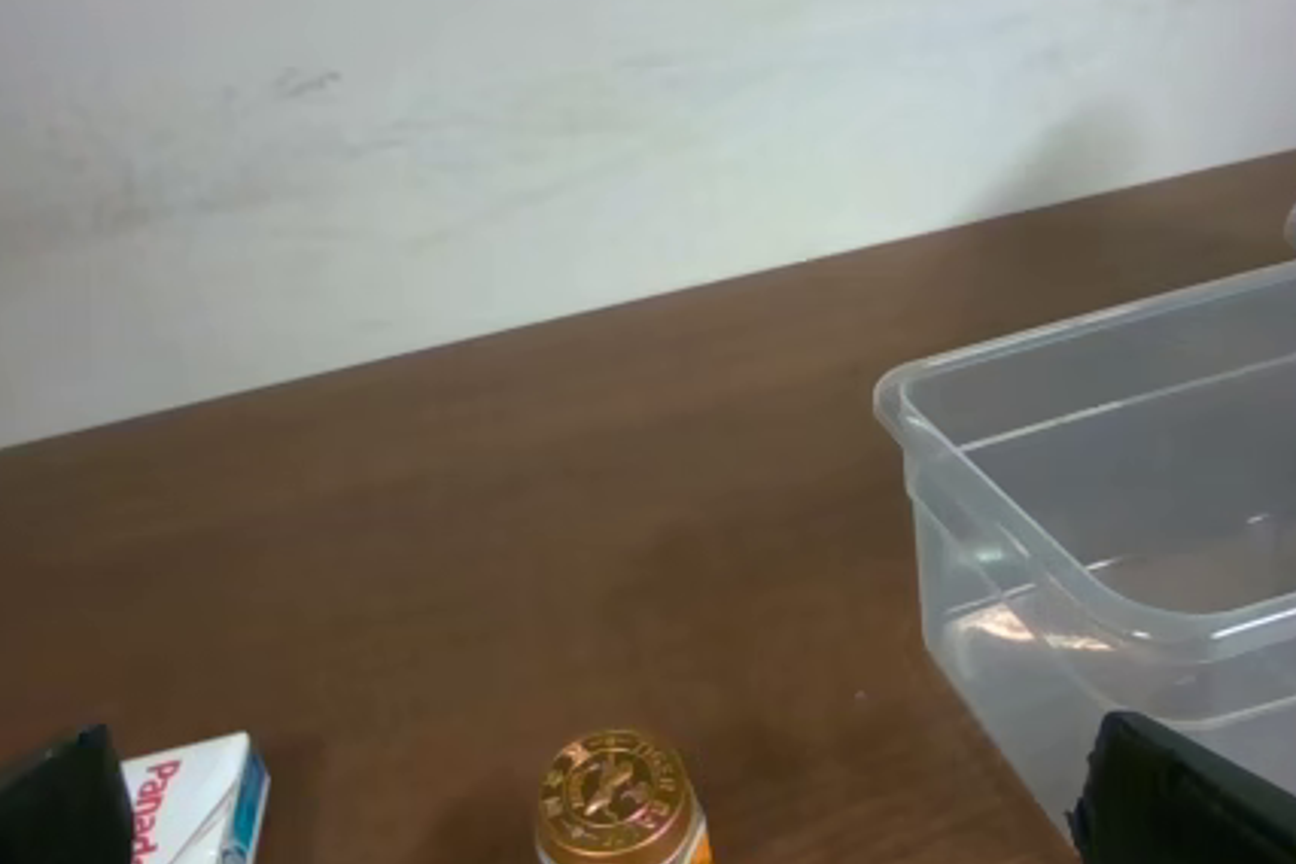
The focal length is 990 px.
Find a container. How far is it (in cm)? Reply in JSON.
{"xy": [622, 819], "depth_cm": 23.6}
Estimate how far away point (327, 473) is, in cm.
50.9
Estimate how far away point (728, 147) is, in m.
0.606
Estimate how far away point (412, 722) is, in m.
0.345
